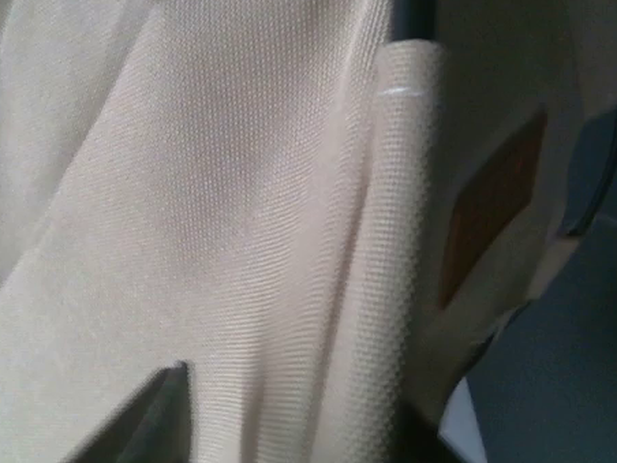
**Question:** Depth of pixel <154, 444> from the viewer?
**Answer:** I'd estimate 7.5 cm.

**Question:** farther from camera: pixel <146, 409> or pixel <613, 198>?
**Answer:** Pixel <613, 198>, it's more distant.

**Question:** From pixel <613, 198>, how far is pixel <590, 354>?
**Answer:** ~10.9 cm

